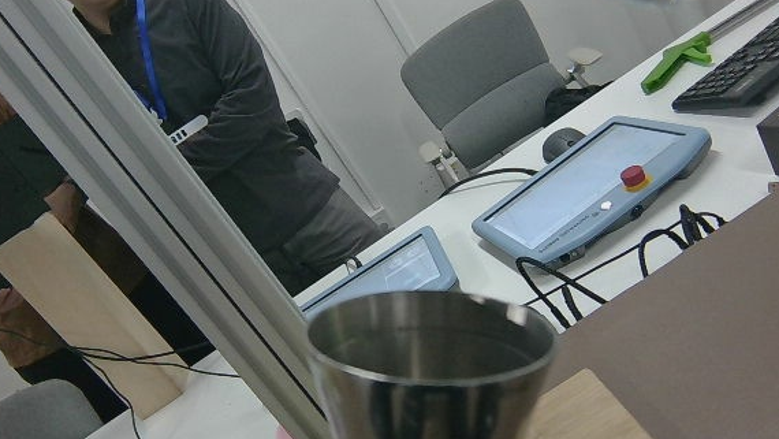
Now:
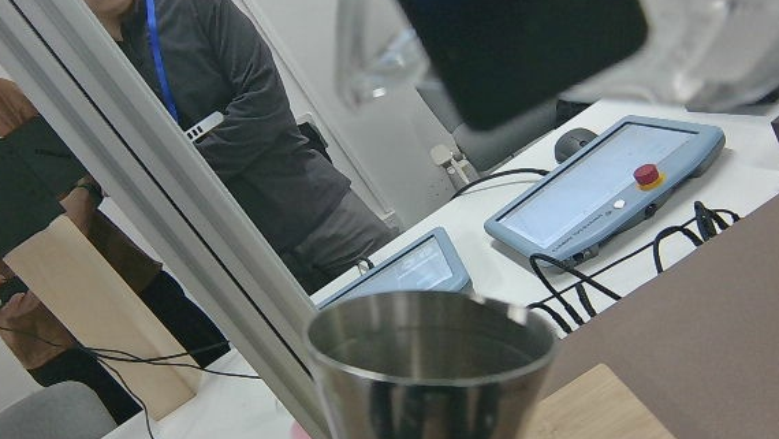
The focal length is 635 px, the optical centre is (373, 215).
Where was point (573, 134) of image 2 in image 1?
[561, 134]
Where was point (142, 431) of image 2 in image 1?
[128, 430]
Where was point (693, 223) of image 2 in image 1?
[679, 226]
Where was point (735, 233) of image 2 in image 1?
[721, 237]
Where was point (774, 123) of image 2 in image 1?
[759, 126]
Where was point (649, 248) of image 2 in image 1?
[635, 250]
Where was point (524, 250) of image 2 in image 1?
[511, 251]
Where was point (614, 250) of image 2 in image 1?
[600, 252]
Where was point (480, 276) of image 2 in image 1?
[467, 277]
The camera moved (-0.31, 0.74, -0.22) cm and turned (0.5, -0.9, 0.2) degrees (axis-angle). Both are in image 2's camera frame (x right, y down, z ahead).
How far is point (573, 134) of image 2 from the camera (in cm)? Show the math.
Same point in image 1: (561, 134)
Lens distortion: small
With the camera's turn undone = (561, 134) rotated by (-0.5, 0.9, -0.2) degrees = (571, 139)
Shift in y = 139 - 134 = 5 px, too small to triangulate
Estimated depth ~ 107.5 cm
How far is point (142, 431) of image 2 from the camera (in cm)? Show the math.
Same point in image 1: (128, 430)
Lens distortion: small
With the camera's turn undone = (128, 430) rotated by (-0.5, 0.9, -0.2) degrees = (139, 436)
Shift in y = 436 - 431 = 5 px, too small to triangulate
Estimated depth ~ 116.5 cm
